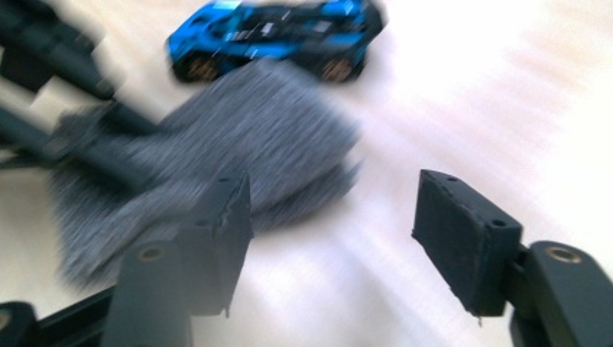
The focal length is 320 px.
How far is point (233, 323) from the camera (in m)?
0.132
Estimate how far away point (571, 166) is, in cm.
17.5
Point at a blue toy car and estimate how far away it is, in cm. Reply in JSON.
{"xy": [318, 33], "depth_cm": 20.3}
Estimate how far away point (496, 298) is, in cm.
7.2
